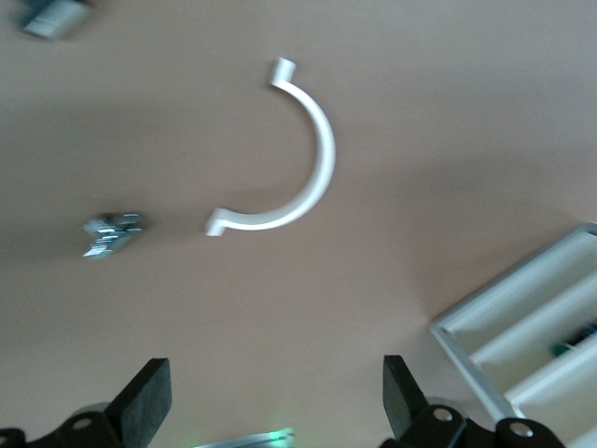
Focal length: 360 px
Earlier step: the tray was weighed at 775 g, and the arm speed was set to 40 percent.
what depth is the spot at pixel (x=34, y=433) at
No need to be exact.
It's about 48 centimetres away.
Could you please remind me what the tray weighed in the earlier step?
775 g
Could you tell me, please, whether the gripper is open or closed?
It is open.
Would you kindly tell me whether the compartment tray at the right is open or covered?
The tray is open, with no lid over its compartments.
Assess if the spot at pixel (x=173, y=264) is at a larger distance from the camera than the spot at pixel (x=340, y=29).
Yes
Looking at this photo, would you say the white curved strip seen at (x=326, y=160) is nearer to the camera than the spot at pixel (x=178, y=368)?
Yes
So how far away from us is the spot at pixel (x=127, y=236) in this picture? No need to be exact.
The spot at pixel (x=127, y=236) sits about 38 centimetres away.
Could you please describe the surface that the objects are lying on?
They are lying on a plain, smooth, beige-brown surface.
